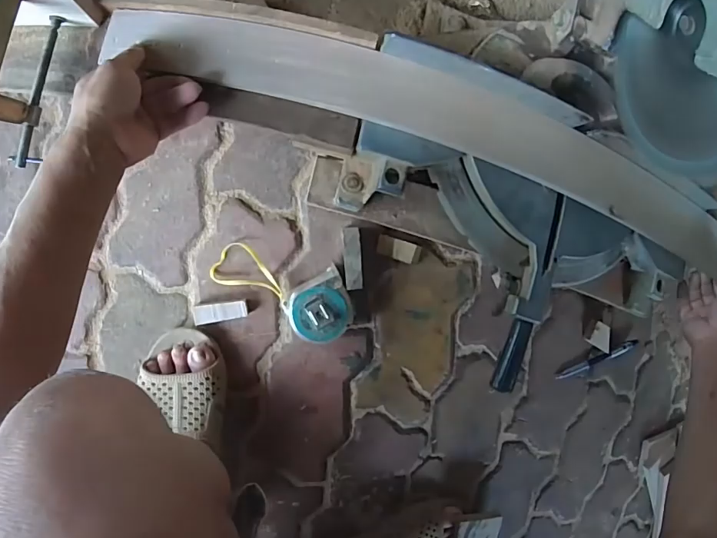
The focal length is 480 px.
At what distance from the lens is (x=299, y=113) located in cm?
43.1

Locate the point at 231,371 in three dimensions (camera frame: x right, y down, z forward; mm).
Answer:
(-155, 127, 563)

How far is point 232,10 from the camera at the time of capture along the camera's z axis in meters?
0.39

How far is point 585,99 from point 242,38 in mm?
366

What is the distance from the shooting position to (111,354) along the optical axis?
53.7 centimetres

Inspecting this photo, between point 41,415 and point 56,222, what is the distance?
18.8 centimetres

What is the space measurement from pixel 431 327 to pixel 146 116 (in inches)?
15.92

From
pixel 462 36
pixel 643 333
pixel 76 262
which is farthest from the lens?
pixel 643 333

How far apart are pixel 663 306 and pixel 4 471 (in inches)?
31.95

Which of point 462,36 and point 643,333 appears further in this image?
point 643,333

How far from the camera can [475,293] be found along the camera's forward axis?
59.3 centimetres

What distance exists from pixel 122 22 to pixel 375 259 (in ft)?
1.27

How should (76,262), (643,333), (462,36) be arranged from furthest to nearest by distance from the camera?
1. (643,333)
2. (462,36)
3. (76,262)

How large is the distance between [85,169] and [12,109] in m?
0.15

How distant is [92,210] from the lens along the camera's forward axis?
0.32 metres

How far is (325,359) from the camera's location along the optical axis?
0.57 meters

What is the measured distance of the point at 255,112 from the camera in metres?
0.42

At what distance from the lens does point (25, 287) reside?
0.27 m

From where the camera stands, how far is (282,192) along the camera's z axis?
1.804 ft

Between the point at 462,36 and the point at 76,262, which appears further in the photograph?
the point at 462,36

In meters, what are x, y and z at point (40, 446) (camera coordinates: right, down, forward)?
(-0.119, 0.068, 0.142)

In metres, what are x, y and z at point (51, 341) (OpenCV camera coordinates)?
(-0.219, 0.050, 0.287)
